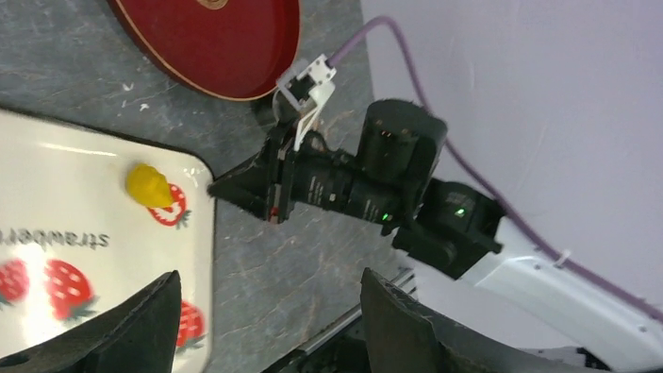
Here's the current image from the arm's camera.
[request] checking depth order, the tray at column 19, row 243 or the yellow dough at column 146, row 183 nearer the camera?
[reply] tray
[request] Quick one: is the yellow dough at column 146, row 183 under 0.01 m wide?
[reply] No
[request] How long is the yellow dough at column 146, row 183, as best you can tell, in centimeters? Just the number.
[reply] 5.1
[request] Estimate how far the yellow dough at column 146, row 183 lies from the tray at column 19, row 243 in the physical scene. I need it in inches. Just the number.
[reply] 4.9
